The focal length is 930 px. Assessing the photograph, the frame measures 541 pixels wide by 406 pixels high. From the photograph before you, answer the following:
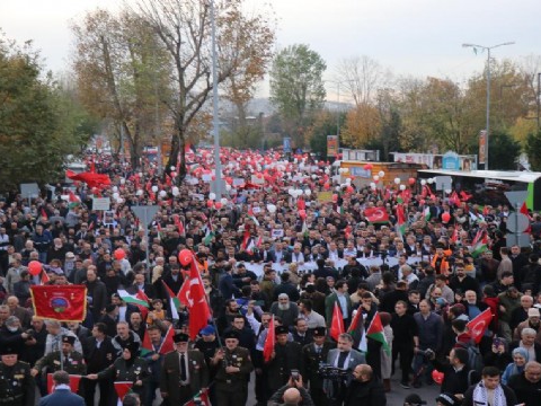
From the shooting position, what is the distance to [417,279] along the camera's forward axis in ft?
49.7

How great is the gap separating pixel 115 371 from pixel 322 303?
3841 mm

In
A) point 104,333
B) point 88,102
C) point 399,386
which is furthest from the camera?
point 88,102

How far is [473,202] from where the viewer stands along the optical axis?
3608cm

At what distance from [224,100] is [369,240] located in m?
33.0

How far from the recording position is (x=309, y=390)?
36.9 ft

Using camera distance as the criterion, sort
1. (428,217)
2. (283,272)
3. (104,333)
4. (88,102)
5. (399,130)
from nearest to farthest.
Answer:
(104,333), (283,272), (428,217), (88,102), (399,130)

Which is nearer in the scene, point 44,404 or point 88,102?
point 44,404

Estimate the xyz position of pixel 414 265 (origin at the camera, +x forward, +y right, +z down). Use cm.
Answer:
(1761, 270, 118)

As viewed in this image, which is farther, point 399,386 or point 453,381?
point 399,386

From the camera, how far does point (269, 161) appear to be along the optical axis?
5846 centimetres

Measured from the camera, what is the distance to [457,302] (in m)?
12.9

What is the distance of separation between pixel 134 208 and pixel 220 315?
13.3 feet

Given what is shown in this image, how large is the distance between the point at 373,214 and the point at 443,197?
31.8 ft

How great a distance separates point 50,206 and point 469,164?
73.2 feet

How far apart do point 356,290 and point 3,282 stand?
18.9ft

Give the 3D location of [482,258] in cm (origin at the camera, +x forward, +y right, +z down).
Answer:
(1721, 389, 102)

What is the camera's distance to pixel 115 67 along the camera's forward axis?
181ft

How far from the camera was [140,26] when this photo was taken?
158 feet

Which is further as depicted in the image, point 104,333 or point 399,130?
point 399,130

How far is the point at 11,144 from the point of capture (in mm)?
33410

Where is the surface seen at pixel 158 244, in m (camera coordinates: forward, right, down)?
(19.19, -2.31, 0.85)

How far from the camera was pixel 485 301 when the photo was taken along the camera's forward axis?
13104 millimetres
